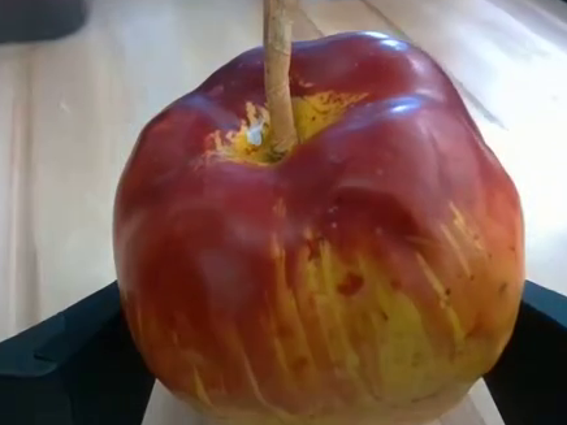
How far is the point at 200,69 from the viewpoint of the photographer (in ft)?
0.80

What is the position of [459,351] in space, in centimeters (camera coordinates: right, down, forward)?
(2.6, 2.0, 6.2)

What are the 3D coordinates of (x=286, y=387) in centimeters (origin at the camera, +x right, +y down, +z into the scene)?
(0.0, 2.5, 6.0)

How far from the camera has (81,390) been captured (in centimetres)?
6.5

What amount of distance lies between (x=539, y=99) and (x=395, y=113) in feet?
0.73

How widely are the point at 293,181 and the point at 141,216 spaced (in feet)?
0.08

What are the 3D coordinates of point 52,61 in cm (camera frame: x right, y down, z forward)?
(-13.4, -8.8, 24.5)

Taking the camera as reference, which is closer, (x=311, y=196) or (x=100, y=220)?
(x=311, y=196)

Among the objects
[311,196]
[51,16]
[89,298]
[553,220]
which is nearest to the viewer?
[311,196]

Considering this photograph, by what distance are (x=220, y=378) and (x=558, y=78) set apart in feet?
0.92

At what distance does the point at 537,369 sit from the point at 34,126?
222 mm

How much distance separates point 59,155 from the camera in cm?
19.1

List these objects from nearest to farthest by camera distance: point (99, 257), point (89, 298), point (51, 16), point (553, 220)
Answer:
point (89, 298), point (99, 257), point (553, 220), point (51, 16)

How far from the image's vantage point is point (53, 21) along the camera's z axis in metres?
0.24

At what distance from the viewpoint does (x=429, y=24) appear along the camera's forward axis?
11.65 inches

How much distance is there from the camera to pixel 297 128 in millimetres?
71

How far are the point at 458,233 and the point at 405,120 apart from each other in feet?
0.06

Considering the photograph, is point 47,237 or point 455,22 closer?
point 47,237

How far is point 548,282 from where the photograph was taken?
0.509ft

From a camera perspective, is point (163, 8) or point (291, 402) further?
point (163, 8)

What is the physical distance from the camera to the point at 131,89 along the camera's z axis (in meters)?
0.23

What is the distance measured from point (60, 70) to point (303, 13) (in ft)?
0.53

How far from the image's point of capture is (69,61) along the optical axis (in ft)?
0.81
